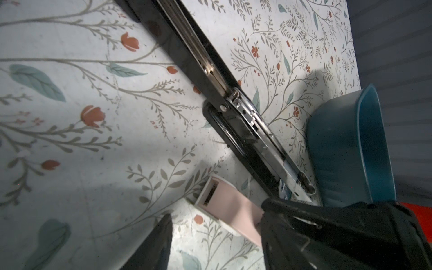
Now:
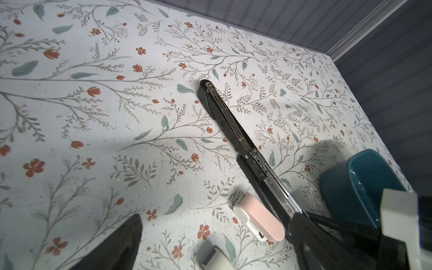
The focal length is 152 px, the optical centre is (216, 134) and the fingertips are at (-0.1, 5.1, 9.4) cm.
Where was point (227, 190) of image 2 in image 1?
[183, 172]
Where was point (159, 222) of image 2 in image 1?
out of view
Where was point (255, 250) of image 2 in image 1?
[230, 248]
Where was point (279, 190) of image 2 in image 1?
[275, 157]
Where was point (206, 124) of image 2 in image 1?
[119, 24]
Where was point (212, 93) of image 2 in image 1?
out of view
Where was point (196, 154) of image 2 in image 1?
[98, 109]
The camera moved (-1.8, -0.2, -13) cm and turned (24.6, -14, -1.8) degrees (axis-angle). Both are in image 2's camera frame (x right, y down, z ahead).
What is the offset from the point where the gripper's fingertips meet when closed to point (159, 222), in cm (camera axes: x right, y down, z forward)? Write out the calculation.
In image 1: out of view, so can't triangulate
Depth by eye ≈ 18.2 cm
Right of the camera ≈ -6.8 cm
Down from the camera ≈ 9.8 cm
From the fingertips = (right, down, depth) − fingertips = (-6.8, 9.8, 18.2) − (-0.1, 5.1, 9.4) = (-6.7, 4.7, 8.8) cm
Between the fingers? no
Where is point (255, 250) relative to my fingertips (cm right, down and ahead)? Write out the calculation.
In image 1: (230, 248)
Lens distortion: small
With the camera's turn undone = (230, 248) rotated by (-24.6, 14, 1.8) degrees = (287, 436)
Shift in y = 436 − 250 = 186 px
Pixels from centre = 436 − 134 = 302 px
Depth = (focal length × move down − pixels from centre × move ahead) ÷ shift = (152 × (-0.2) − 302 × (-13)) ÷ 186 = (-30.4 − (-3926)) ÷ 186 = 3895.6 ÷ 186 = 20.9 cm
Right of the camera ≈ 5.5 cm
Down from the camera ≈ 14.9 cm
From the fingertips = (right, down, depth) − fingertips = (5.5, 14.9, 20.9) − (-0.1, 5.1, 9.4) = (5.6, 9.8, 11.5) cm
Between the fingers? no
